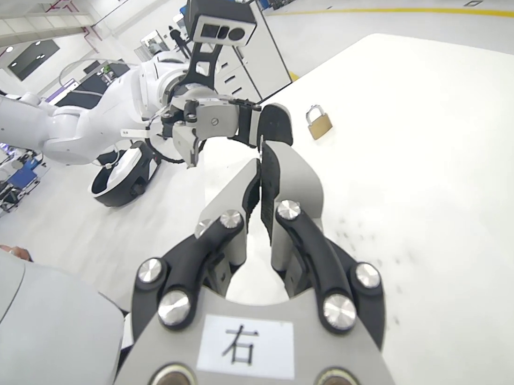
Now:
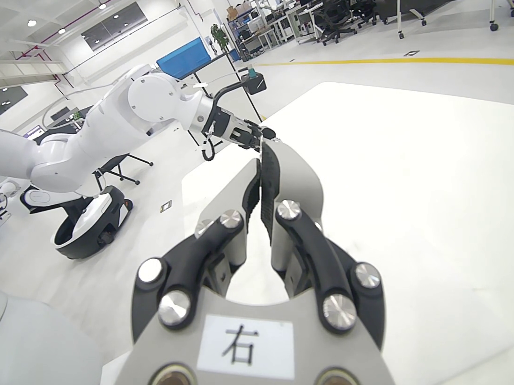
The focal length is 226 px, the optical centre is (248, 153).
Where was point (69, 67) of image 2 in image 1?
[97, 18]
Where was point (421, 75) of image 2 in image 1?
[482, 30]
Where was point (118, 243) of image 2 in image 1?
[149, 195]
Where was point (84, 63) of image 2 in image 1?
[111, 14]
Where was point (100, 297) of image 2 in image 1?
[133, 243]
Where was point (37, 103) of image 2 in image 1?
[69, 56]
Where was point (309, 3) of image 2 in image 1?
out of view
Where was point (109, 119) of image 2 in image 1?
moved
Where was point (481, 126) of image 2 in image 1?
out of view
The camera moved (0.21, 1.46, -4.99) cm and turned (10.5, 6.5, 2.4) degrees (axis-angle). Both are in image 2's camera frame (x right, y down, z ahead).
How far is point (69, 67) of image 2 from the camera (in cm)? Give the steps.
Match in image 1: (97, 18)
Lens distortion: too large to triangulate
Depth by eye ≈ 569.4 cm
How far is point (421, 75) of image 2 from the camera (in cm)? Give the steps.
Match in image 1: (482, 30)
Lens distortion: too large to triangulate
Depth by eye ≈ 182.6 cm
